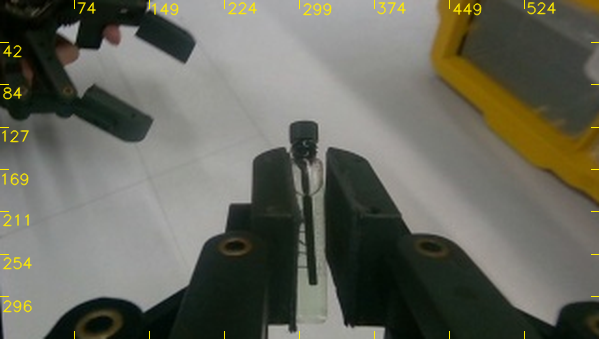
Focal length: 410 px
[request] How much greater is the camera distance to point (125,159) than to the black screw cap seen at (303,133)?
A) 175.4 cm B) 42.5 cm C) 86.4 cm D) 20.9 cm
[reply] D)
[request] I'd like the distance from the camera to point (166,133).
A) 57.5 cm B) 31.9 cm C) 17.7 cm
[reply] B)
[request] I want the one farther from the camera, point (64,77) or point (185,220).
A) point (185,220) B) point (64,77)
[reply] A)
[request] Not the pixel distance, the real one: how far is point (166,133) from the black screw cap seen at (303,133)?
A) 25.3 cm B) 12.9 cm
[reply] A)
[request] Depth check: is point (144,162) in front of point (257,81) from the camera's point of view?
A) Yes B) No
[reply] A)
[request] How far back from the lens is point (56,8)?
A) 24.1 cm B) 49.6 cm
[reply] A)
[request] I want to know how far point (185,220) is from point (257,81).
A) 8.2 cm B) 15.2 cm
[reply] B)
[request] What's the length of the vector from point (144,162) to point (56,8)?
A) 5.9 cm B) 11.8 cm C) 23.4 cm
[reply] B)
